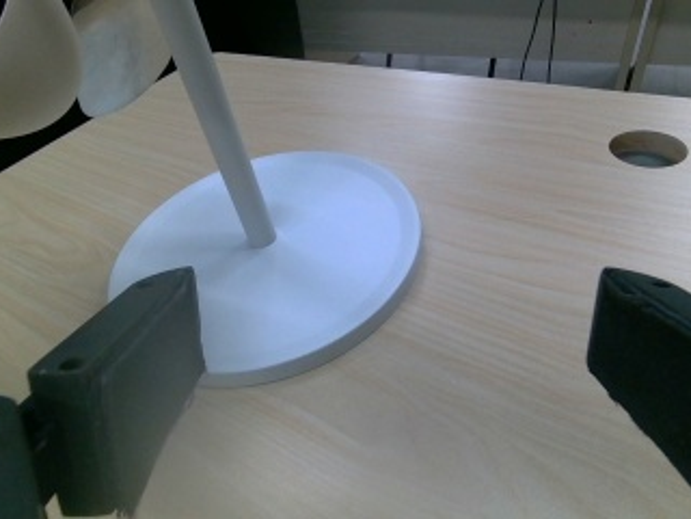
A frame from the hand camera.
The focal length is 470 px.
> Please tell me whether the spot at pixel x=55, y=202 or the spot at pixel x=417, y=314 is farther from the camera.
the spot at pixel x=55, y=202
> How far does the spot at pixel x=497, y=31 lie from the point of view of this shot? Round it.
133 cm
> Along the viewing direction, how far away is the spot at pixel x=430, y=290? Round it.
27 cm
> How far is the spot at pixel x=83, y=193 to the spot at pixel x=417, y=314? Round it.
33 cm
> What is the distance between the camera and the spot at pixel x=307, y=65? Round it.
55 cm
